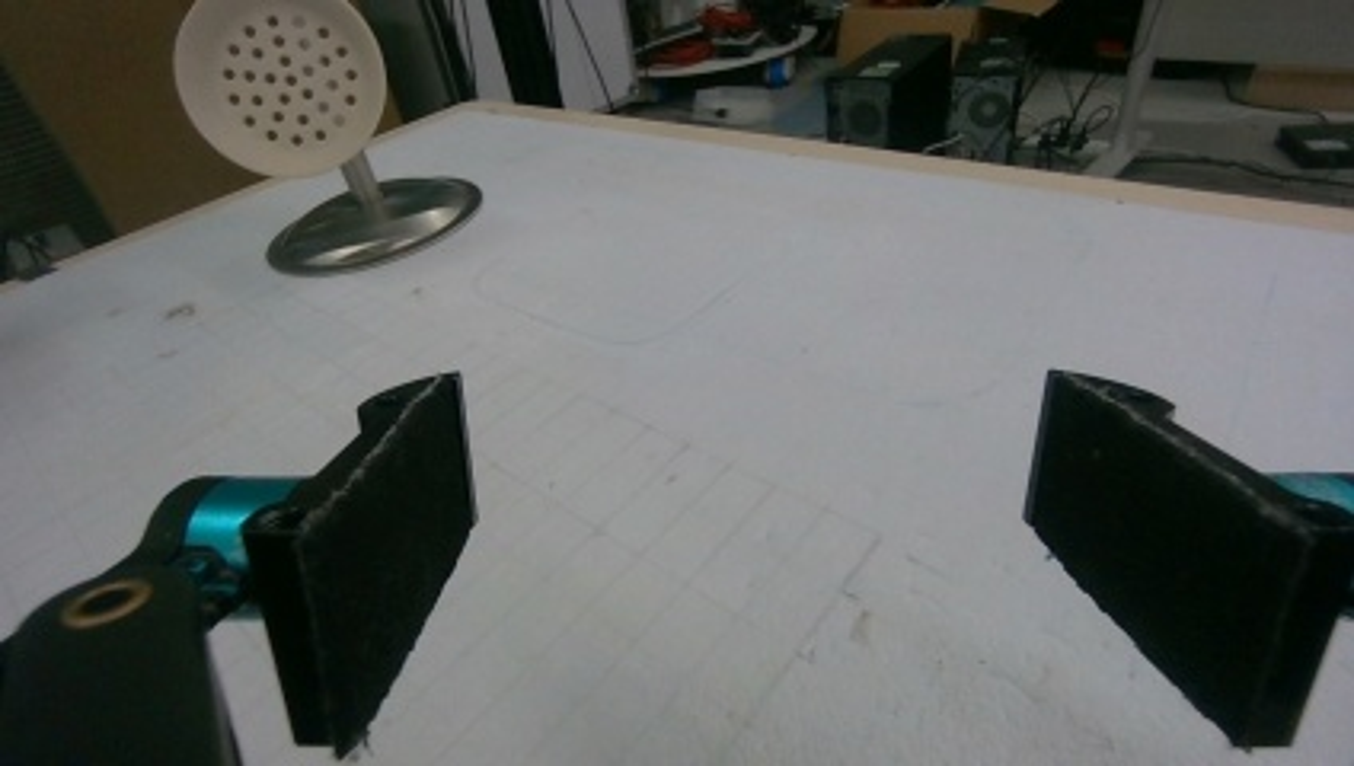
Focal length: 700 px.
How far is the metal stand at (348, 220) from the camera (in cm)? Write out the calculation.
Real size ≈ 12.5 cm
Opposite edges: (268, 261), (431, 180)
Size in pixels = sqrt((431 - 268)^2 + (261 - 180)^2) = 182 px
Distance from the camera = focal length * real size / size in pixels = 700 * 12.5 / 182 = 48.1 cm
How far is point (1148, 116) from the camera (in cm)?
204.1
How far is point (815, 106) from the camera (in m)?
2.632
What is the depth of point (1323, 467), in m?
0.210
